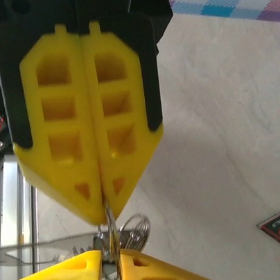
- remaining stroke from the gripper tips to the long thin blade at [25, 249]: 22.3 cm
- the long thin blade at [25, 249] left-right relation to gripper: Left
